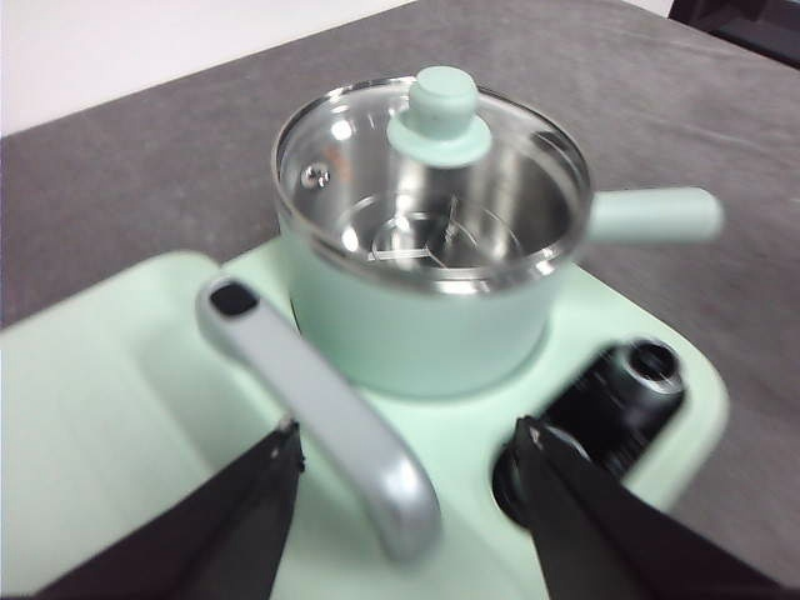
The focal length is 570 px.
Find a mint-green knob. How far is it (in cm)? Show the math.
Position in the image: (440, 131)
Endpoints: (425, 162), (469, 75)
Span in pixels = √((469 − 425)² + (162 − 75)²) = 97 px
True span ≈ 4.3 cm
Distance from the camera = focal length × true span ÷ span in pixels = 570 × 4.3 ÷ 97 = 25.3 cm
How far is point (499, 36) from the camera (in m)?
0.709
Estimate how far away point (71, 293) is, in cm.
39.5
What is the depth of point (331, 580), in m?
0.205
